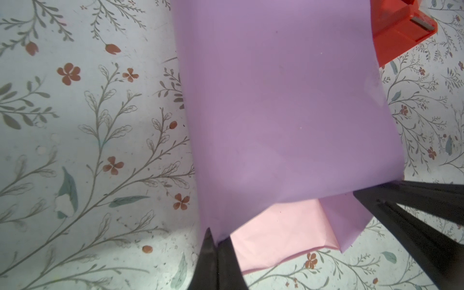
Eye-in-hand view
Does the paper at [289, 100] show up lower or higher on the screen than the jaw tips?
higher
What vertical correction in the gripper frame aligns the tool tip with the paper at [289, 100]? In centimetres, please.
up by 6.7
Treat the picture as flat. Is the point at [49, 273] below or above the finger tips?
below
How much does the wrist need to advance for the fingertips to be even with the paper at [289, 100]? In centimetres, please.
3.2
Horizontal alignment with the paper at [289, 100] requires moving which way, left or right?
right
